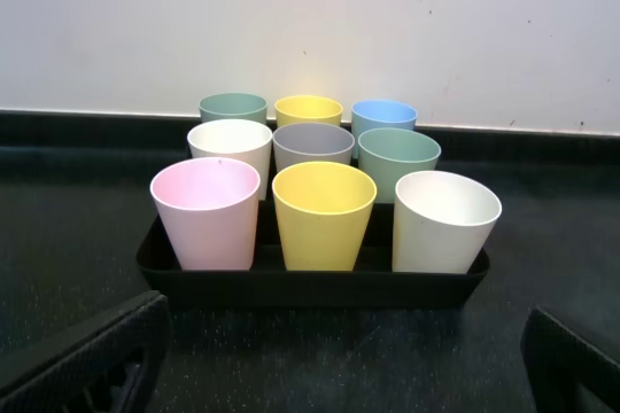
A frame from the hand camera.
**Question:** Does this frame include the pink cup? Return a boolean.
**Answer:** True

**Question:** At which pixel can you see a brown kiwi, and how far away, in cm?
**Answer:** Not in the image.

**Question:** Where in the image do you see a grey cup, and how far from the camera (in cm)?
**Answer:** (314, 145), 37 cm

